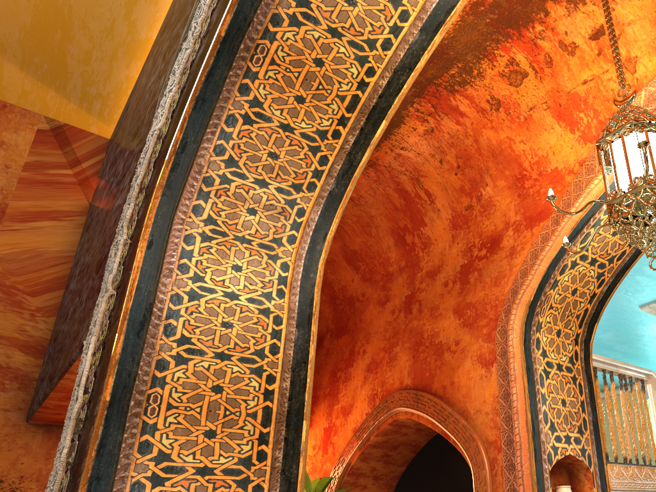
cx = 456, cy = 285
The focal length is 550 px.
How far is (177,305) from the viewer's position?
3.15 metres

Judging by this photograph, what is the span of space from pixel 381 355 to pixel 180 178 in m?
3.93

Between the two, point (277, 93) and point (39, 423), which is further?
point (39, 423)

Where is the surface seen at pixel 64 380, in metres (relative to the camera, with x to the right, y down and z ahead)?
(-3.30, 0.80, 4.57)

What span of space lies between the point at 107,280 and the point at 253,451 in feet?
4.08

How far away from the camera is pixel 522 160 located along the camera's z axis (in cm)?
541

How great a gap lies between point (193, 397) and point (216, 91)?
5.74ft

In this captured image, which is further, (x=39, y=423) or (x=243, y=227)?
(x=39, y=423)

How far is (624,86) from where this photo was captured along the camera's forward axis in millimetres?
3742

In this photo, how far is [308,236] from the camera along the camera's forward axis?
12.4 feet

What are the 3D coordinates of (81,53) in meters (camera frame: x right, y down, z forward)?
(-4.66, -2.83, 6.66)

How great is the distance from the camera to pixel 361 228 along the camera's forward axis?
7.05m

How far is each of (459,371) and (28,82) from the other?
6.93 metres

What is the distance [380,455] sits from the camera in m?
6.78

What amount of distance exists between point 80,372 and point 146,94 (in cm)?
351

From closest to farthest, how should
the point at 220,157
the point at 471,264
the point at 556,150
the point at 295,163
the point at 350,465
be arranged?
the point at 220,157, the point at 295,163, the point at 556,150, the point at 471,264, the point at 350,465

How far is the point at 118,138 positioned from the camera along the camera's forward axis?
637 centimetres

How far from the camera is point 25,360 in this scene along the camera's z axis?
6127mm

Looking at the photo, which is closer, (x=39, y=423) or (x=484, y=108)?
(x=484, y=108)

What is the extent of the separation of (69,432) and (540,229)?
155 inches

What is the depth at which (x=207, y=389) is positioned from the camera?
3.10m

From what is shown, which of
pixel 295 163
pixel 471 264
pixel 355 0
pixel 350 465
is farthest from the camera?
pixel 350 465

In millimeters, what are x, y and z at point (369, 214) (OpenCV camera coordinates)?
(-1137, -886, 6830)
